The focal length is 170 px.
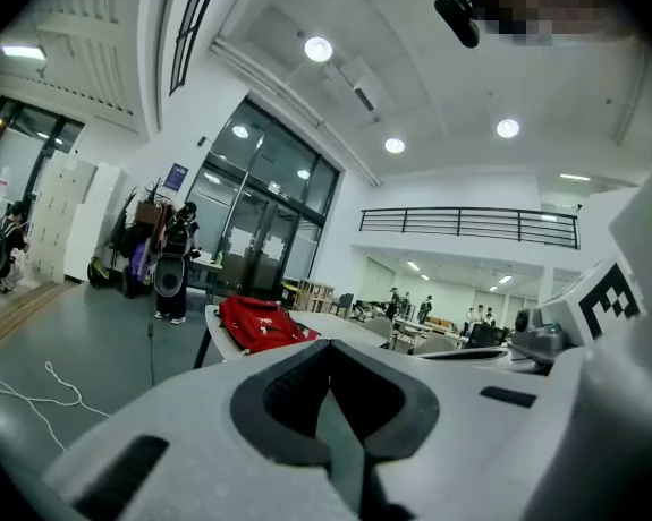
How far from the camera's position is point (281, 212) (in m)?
4.036

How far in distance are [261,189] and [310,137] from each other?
1.944m

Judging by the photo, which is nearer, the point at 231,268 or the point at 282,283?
the point at 231,268

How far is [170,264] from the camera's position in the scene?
154.4 cm

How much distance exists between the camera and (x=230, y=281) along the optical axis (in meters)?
3.388

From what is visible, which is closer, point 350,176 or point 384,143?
point 384,143

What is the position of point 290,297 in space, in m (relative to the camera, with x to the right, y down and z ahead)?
(-0.833, 0.876, 3.981)

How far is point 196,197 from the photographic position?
8.735 ft

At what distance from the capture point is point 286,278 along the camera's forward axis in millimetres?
4361

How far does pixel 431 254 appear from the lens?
13.488 ft

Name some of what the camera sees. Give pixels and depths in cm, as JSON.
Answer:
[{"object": "backpack", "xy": [262, 323], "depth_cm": 68.6}, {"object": "person", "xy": [178, 304], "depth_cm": 172.5}]

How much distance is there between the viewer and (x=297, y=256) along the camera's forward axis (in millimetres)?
4530

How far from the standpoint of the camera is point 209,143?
2.363 m

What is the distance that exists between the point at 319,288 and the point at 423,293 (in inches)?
166.84

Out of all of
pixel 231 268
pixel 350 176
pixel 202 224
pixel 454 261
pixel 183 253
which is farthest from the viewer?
pixel 350 176

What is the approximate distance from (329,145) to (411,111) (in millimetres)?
2286

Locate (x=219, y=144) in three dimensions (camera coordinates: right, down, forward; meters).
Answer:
(-2.123, -2.309, 2.703)

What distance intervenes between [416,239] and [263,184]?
4079mm
